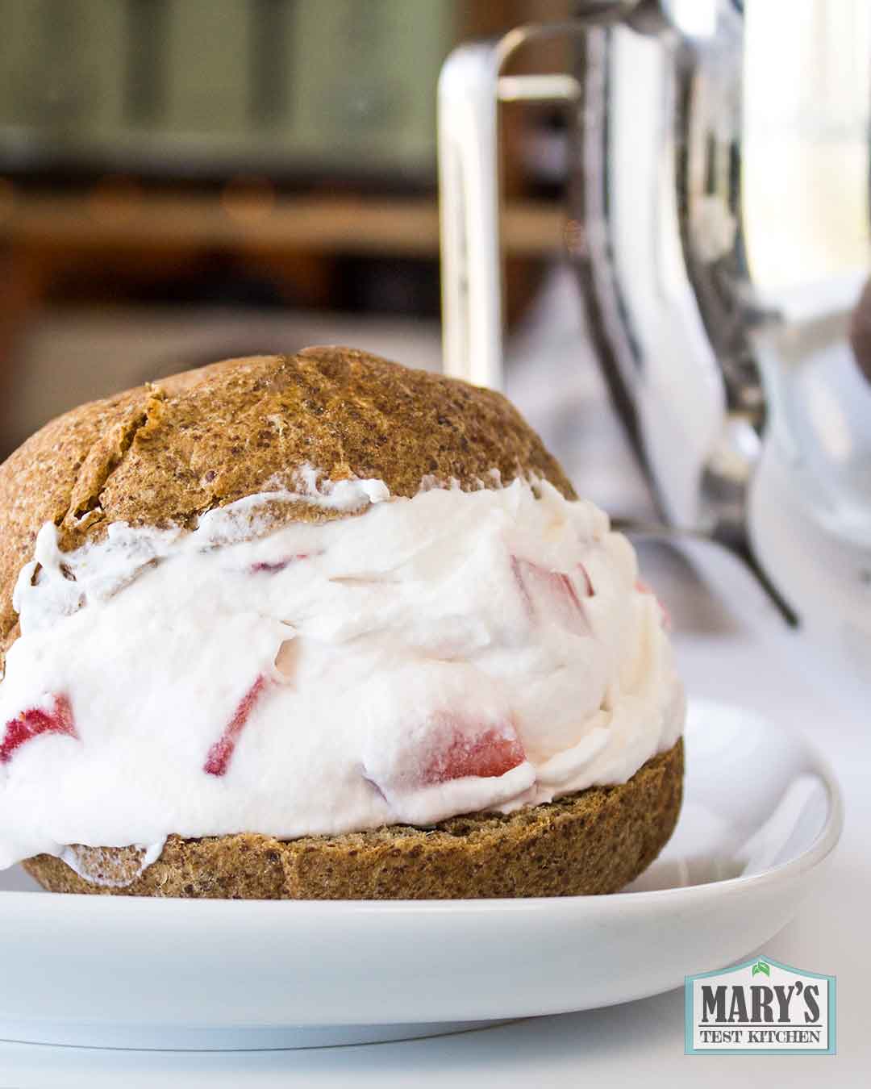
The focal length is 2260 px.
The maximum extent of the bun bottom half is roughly 0.087 metres.
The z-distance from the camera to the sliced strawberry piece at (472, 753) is 0.312 metres.
